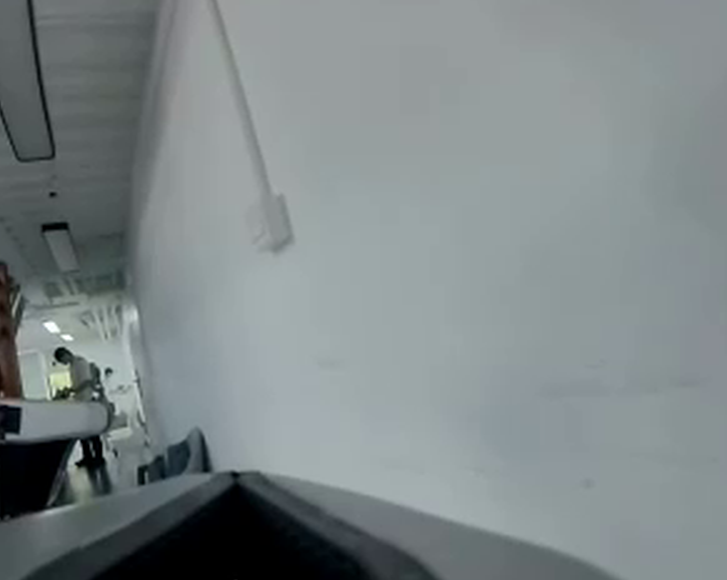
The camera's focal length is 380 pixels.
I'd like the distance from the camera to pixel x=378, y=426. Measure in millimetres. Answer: Approximately 539 millimetres.
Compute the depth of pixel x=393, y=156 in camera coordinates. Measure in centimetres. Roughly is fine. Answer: Depth: 44 centimetres.
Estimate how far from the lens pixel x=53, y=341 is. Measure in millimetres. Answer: I'd say 4669 millimetres.
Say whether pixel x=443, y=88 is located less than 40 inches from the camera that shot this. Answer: Yes.
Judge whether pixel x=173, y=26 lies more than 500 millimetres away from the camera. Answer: Yes.
